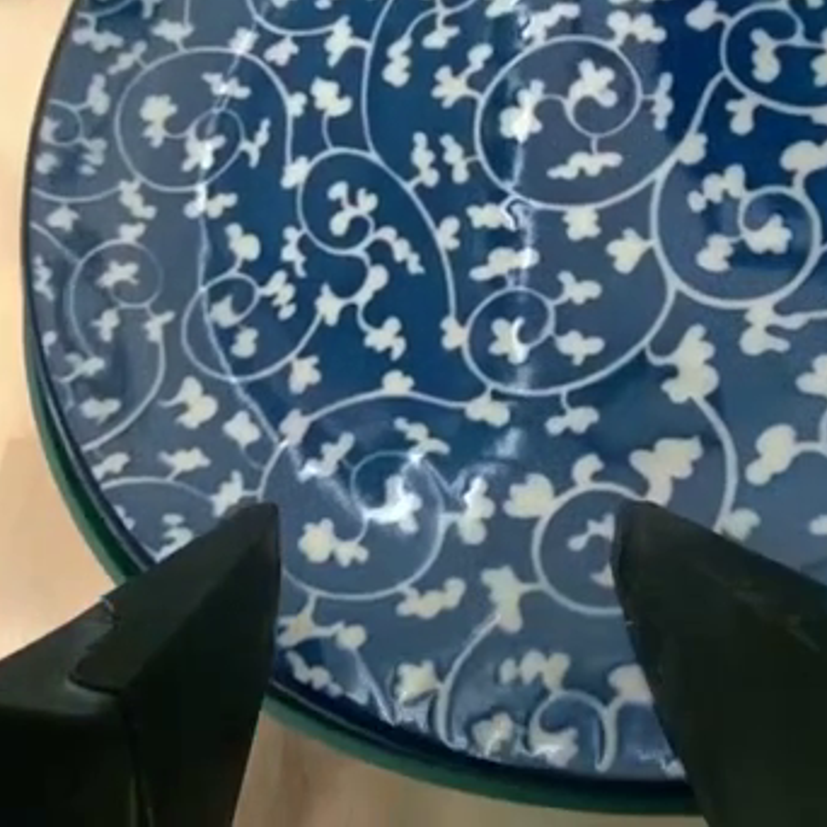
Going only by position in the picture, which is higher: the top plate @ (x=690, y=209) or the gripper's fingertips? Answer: The top plate @ (x=690, y=209).
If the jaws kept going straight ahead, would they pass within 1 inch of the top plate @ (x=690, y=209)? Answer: No.
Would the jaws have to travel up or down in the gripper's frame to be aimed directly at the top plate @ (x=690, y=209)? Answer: Up.
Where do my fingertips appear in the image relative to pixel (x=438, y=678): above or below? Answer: Above.
